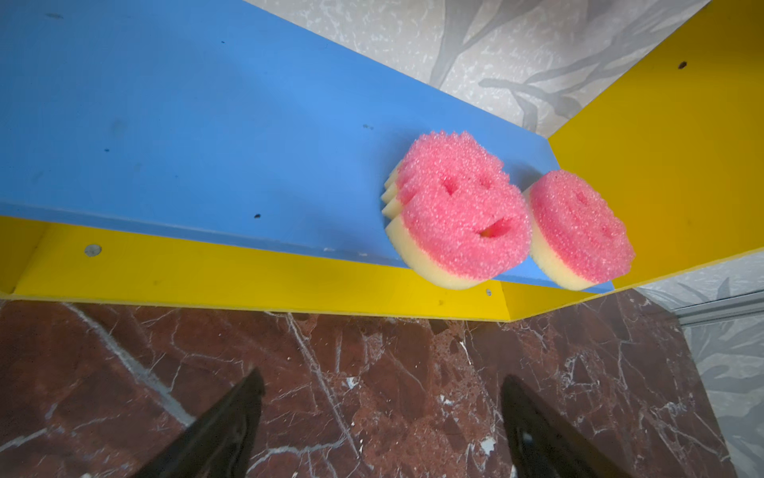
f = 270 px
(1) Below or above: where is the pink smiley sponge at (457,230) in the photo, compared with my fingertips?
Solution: above
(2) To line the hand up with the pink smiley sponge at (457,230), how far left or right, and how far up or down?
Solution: 5 cm right / 2 cm up
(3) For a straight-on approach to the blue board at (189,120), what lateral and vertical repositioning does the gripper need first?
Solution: 11 cm left / 8 cm up
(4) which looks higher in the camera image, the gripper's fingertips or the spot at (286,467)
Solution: the gripper's fingertips
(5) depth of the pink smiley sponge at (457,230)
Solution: 15 cm
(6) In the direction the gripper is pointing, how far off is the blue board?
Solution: 11 cm
